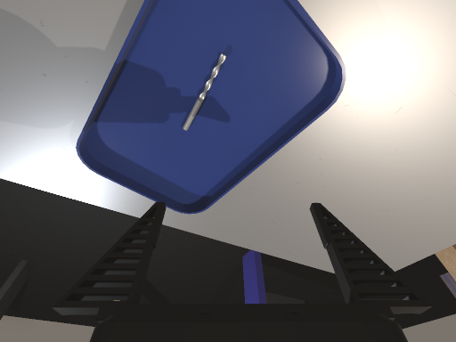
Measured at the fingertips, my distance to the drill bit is nine centimetres.
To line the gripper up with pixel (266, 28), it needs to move two centimetres to the right.
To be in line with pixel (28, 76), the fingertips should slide sixteen centimetres to the left.
